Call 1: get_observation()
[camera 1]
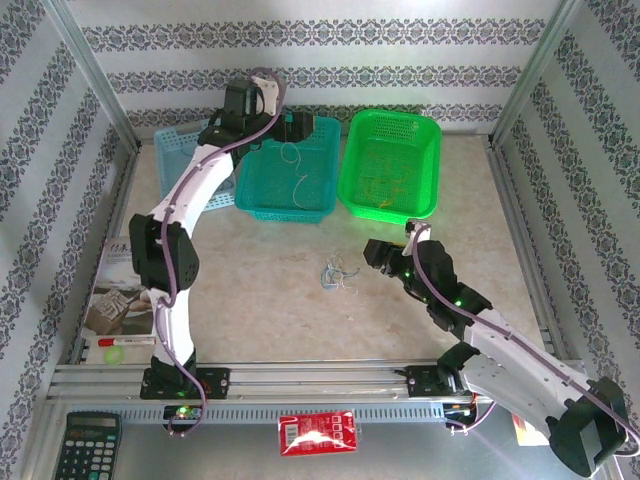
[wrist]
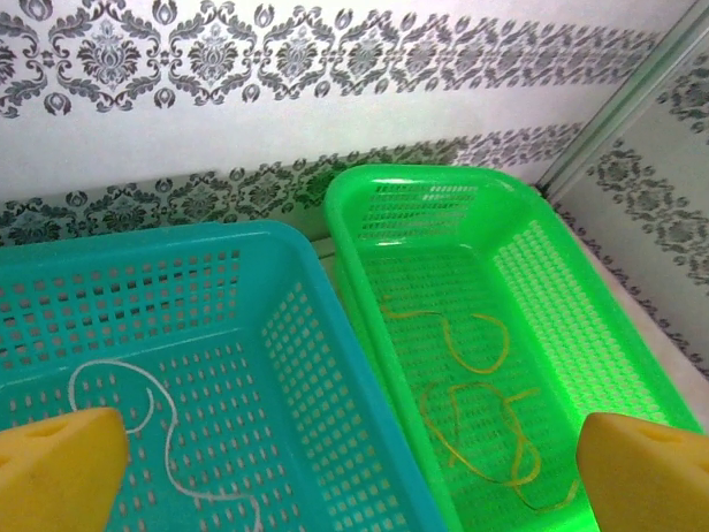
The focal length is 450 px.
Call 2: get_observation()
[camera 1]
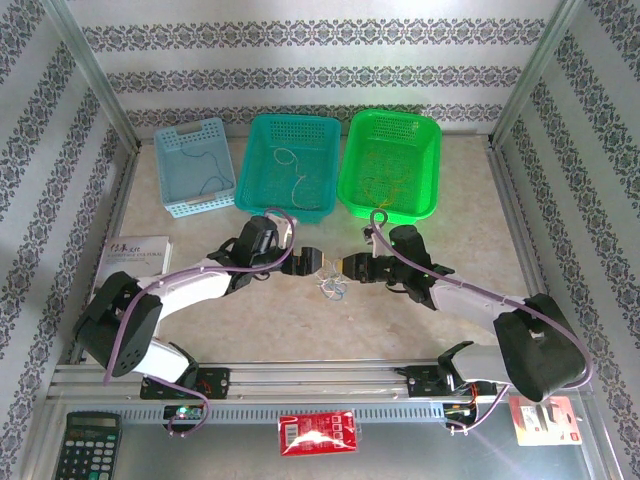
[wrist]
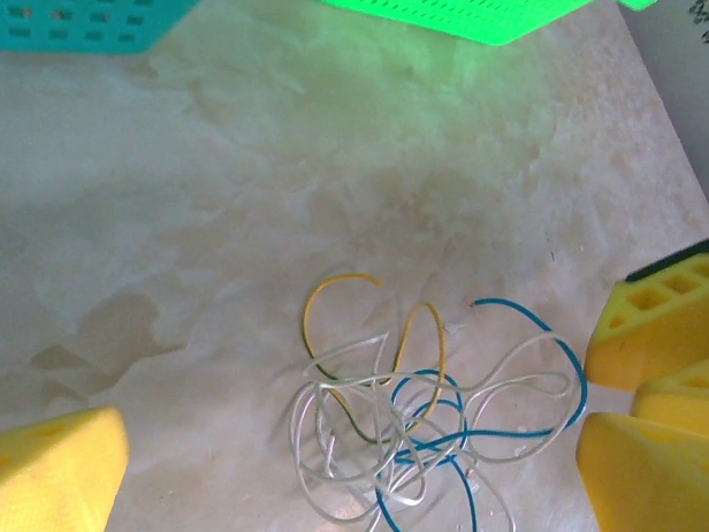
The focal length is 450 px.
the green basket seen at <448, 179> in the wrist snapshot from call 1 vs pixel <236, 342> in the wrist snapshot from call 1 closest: Pixel <236, 342> in the wrist snapshot from call 1.
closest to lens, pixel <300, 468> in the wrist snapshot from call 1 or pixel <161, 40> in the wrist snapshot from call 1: Pixel <161, 40> in the wrist snapshot from call 1.
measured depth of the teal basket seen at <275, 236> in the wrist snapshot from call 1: 34 centimetres.
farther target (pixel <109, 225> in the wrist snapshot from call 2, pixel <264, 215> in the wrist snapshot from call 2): Pixel <264, 215> in the wrist snapshot from call 2.
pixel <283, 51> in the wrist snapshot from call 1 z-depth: 30 centimetres.
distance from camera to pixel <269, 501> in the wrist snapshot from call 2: 17 centimetres.
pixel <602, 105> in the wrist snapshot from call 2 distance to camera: 41 centimetres.
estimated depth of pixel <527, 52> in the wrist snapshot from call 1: 45 centimetres.
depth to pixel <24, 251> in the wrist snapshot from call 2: 14 centimetres.
